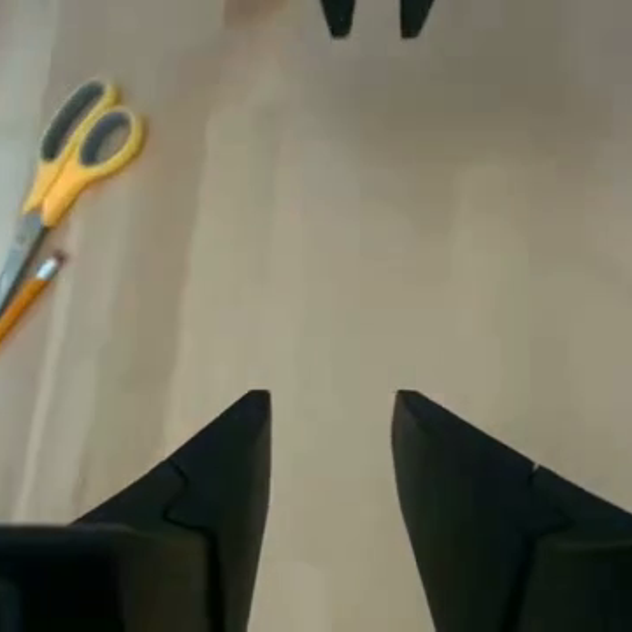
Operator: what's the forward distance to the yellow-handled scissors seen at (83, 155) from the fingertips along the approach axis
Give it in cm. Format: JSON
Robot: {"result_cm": 27.1}
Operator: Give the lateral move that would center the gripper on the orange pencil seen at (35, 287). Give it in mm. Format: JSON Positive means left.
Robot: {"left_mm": 162}
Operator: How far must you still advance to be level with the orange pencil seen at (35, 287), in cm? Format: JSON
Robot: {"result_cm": 24.0}
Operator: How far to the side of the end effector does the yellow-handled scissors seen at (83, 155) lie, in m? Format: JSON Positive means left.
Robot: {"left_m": 0.135}
